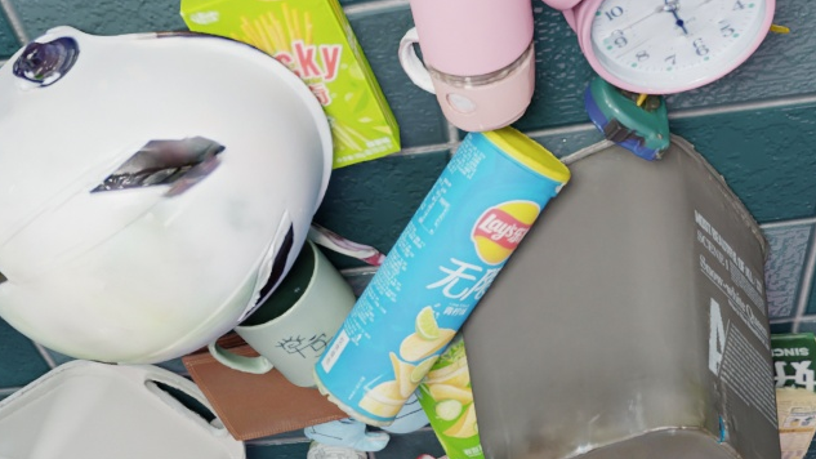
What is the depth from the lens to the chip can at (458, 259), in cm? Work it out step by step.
Edges: (532, 139), (338, 407)
Actual span across the view ≈ 22.0 cm
Span in pixels = √((532 − 338)² + (407 − 139)²) = 331 px
Focal length ≈ 1180 px
Depth = focal length × actual span ÷ span in pixels = 1180 × 22.0 ÷ 331 = 78.4 cm
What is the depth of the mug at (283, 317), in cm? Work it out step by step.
Edges: (324, 252), (221, 363)
Actual span across the view ≈ 11.2 cm
Span in pixels = √((324 − 221)² + (363 − 252)²) = 151 px
Depth = focal length × actual span ÷ span in pixels = 1180 × 11.2 ÷ 151 = 87.5 cm
